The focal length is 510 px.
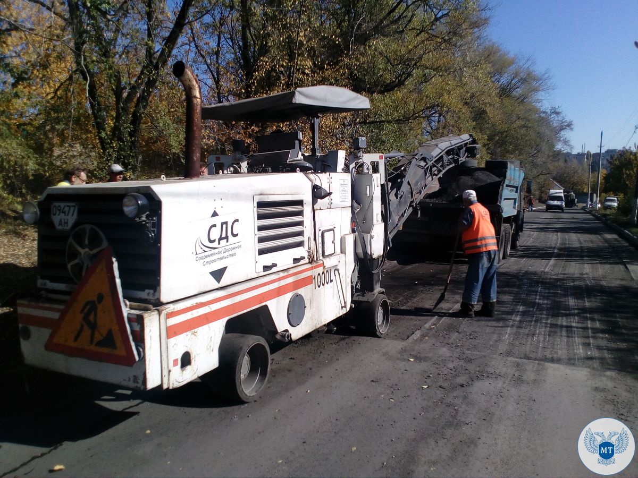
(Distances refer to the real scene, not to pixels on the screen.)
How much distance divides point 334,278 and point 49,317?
288 cm

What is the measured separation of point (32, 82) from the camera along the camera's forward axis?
10.7 meters

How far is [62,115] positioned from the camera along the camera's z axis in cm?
1014

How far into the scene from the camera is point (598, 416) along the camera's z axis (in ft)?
14.3

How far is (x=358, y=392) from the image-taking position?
481cm

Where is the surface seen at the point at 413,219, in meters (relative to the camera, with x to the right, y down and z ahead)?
(2.26, -0.48, 12.23)

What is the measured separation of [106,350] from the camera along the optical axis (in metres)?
3.64

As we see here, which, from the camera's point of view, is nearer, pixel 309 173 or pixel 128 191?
pixel 128 191

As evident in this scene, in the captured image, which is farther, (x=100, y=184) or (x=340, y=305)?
(x=340, y=305)

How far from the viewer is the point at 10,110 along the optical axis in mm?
10750

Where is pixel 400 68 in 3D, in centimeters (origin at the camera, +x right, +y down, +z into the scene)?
(254, -532, 1590)

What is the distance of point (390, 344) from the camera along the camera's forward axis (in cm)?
624

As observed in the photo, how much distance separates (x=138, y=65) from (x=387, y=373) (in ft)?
28.9

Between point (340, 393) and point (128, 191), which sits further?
point (340, 393)

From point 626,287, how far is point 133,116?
33.8 ft

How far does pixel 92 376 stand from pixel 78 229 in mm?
1135

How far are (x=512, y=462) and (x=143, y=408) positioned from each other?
120 inches

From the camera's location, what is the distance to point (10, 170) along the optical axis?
10148 mm

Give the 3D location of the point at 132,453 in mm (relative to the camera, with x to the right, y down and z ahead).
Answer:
(-1366, 1569, 3738)

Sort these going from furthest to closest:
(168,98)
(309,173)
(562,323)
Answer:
(168,98)
(562,323)
(309,173)

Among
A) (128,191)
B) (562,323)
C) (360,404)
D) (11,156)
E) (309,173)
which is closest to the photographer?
(128,191)

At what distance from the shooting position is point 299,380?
511 centimetres

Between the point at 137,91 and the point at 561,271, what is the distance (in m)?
9.86
